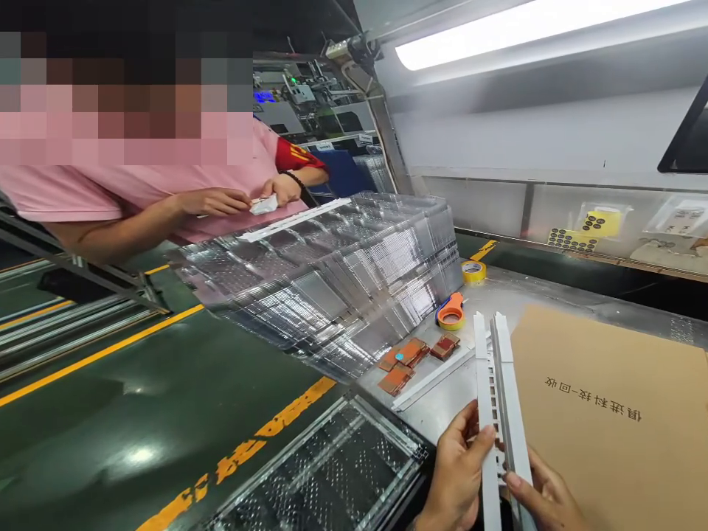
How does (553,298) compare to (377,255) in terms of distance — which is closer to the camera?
(377,255)

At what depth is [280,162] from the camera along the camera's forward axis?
869mm

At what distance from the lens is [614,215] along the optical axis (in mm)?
371

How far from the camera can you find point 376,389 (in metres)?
0.643

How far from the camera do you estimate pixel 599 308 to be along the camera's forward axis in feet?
1.686

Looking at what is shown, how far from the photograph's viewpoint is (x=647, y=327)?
404 millimetres

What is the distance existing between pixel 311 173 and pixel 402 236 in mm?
471

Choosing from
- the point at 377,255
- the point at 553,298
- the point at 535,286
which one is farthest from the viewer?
the point at 535,286

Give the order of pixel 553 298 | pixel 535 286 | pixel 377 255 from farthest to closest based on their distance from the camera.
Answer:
1. pixel 535 286
2. pixel 553 298
3. pixel 377 255

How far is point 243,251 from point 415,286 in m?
0.412

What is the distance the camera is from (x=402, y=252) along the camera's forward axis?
0.572 m

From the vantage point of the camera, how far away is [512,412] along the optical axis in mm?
250

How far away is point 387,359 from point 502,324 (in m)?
0.443

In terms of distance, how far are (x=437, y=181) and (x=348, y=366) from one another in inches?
30.85

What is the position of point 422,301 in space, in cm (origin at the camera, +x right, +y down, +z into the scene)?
(27.4, 20.2, 96.9)

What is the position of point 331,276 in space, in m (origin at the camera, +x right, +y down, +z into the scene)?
(-0.037, 0.028, 0.506)

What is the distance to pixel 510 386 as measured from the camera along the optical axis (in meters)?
0.264

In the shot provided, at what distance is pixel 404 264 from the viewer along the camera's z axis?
23.39 inches

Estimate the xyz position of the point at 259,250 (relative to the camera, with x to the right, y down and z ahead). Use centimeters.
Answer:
(-19.4, -4.7, 66.1)

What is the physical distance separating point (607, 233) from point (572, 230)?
8.9cm

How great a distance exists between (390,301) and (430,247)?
220 millimetres

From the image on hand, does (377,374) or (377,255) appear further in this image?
(377,374)

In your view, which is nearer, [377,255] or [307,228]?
[377,255]
